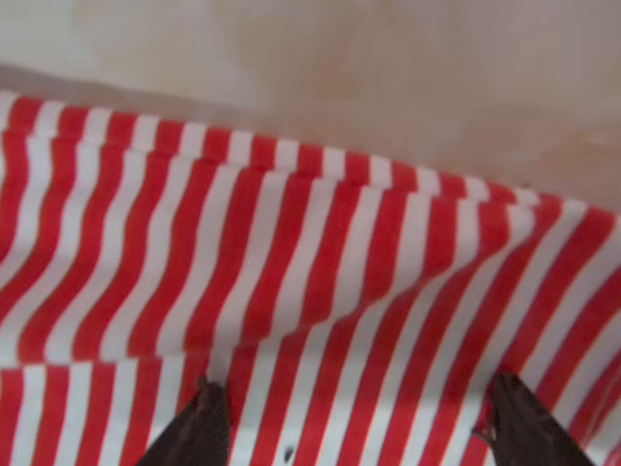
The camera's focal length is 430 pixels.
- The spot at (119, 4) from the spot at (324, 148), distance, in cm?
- 4.8 cm
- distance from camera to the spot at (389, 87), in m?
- 0.083 m
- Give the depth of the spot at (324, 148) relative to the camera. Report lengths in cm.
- 8.6 cm
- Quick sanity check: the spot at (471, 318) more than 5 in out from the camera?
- no
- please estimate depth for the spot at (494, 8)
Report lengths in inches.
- 3.0 in
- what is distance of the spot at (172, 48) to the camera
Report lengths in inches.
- 3.4 in
